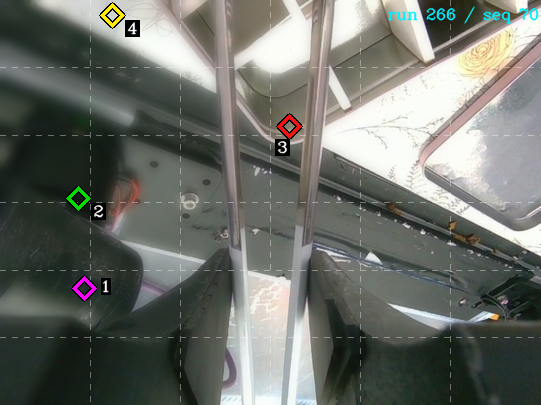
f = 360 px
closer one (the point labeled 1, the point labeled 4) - The point labeled 1
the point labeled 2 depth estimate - 20 cm
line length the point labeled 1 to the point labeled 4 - 14 cm
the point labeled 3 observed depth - 22 cm
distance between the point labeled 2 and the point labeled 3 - 13 cm
